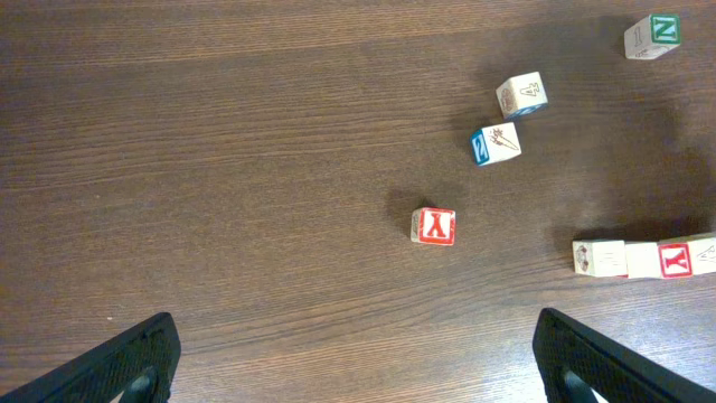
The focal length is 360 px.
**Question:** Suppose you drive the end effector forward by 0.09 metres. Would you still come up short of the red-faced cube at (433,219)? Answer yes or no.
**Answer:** Yes.

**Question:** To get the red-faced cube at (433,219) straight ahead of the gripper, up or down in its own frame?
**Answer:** Down.

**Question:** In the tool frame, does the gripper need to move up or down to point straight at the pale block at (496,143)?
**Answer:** Down.

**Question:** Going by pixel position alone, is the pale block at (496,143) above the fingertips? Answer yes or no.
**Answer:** Yes.

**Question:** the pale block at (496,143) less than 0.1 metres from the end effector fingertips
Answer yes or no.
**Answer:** No.

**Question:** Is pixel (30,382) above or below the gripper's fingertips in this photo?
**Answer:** Below.

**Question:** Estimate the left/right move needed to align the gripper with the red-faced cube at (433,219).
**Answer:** Right: 0.064 metres.

